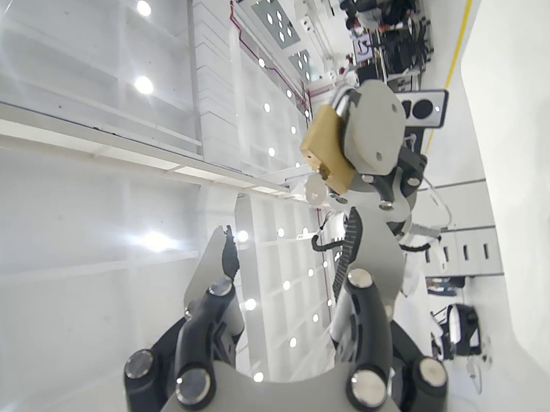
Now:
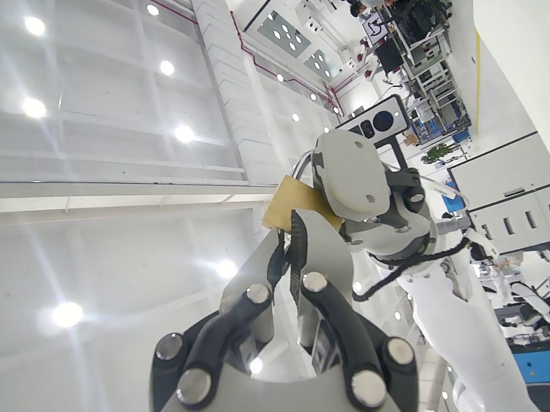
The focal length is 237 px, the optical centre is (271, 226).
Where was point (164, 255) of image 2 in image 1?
[89, 212]
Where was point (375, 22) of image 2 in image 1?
[364, 42]
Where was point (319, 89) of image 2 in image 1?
[296, 88]
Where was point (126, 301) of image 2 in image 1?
[32, 254]
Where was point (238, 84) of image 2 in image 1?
[217, 53]
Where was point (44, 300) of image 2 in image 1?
out of view
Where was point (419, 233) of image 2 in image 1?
[396, 218]
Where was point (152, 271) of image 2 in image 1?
[70, 226]
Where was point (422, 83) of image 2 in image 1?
hidden
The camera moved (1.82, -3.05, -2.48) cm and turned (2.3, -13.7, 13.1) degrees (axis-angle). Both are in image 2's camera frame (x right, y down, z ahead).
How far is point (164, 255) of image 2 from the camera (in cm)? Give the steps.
Match in image 1: (89, 212)
Lens distortion: too large to triangulate
Depth ≈ 380.0 cm
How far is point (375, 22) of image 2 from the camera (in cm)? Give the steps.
Match in image 1: (364, 42)
Lens distortion: too large to triangulate
Depth ≈ 372.7 cm
